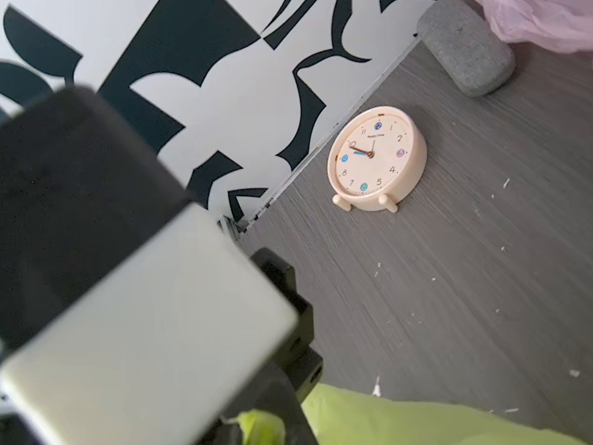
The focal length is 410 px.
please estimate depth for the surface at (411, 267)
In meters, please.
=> 0.470
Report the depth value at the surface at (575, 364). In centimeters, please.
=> 34.9
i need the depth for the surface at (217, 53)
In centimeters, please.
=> 55.0
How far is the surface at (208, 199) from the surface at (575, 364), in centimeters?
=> 53.1
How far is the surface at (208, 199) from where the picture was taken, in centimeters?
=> 69.1
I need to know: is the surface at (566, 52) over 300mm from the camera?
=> Yes.
